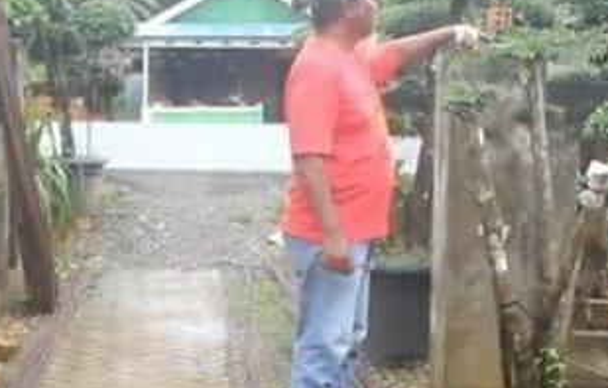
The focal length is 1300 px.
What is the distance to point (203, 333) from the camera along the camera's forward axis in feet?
22.4

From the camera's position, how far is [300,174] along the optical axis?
151 inches

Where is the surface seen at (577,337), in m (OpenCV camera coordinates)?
(0.94, 0.49, 4.44)

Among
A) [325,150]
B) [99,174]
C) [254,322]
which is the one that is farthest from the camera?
[99,174]

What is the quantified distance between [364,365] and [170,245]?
4.94m

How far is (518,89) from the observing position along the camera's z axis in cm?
453

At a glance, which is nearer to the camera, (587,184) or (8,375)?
(587,184)

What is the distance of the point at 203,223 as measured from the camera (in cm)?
1203

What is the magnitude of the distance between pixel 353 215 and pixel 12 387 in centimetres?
210

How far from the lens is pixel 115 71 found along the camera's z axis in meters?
21.7

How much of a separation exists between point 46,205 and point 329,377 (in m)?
4.47

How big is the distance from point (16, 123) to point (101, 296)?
134 centimetres

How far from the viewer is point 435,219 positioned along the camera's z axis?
493 cm

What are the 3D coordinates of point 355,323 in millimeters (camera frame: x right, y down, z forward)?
(167, 422, 4227)

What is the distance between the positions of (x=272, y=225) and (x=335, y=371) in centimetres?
769

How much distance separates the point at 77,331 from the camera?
6.78 meters

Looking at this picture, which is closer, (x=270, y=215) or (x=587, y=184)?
(x=587, y=184)

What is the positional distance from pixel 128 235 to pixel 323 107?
742 cm

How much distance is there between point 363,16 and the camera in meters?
3.98

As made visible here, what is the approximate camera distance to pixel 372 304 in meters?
5.75

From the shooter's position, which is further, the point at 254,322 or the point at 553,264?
the point at 254,322

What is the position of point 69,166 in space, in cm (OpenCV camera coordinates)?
(-204, -24, 1151)

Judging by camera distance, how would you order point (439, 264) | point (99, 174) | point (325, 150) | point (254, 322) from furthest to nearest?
point (99, 174) > point (254, 322) > point (439, 264) > point (325, 150)
